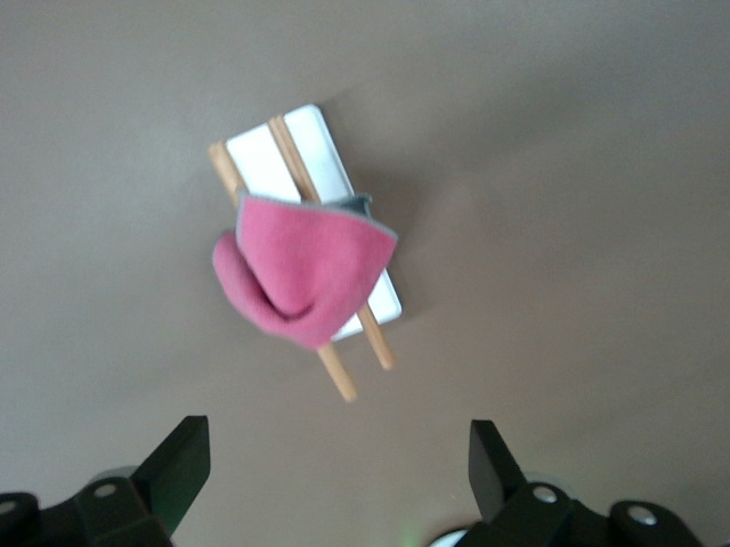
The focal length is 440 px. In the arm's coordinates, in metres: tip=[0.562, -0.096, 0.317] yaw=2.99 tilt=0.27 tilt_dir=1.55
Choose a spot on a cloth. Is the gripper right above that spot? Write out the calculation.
Cloth: at (298, 267)
Where the gripper would land: (345, 273)
Gap right in the picture ≈ -0.037 m
Gap up in the picture ≈ 0.005 m
Picture right, in the arm's axes = (cos(yaw), sin(yaw)) = (cos(2.99), sin(2.99)) = (-0.989, 0.151)
Picture up, in the arm's axes = (-sin(yaw), cos(yaw)) = (-0.151, -0.989)
Move = gap right × picture right + gap up × picture up = -0.037 × (-0.989, 0.151) + 0.005 × (-0.151, -0.989) = (0.036, -0.011) m
Target = tip + move = (0.562, -0.096) + (0.036, -0.011) = (0.598, -0.107) m
Distance to move = √(0.036² + (-0.011)²) = 0.038 m
Lined up (within 0.02 m)? 0.038 ≥ 0.02, so no
